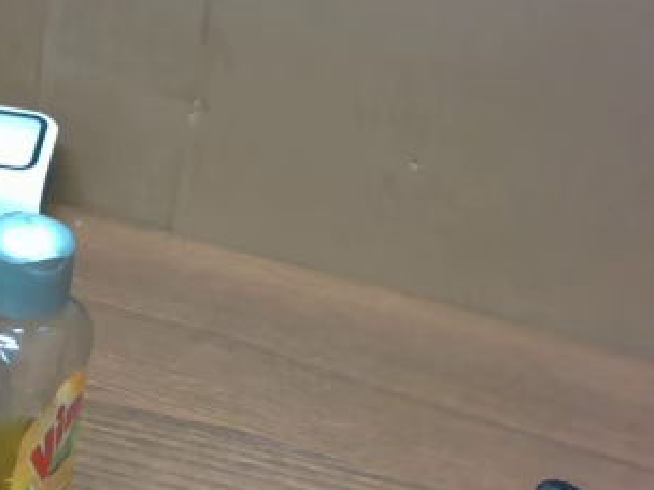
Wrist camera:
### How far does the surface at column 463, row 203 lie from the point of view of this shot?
Looks like 0.618 m.

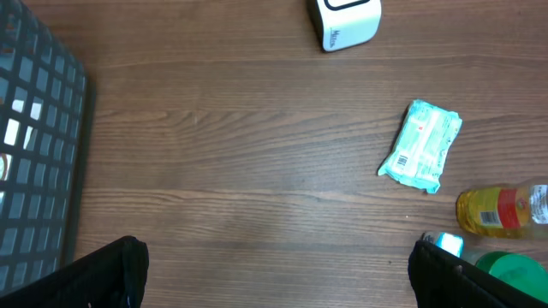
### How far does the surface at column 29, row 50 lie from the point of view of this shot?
Looks like 0.305 m.

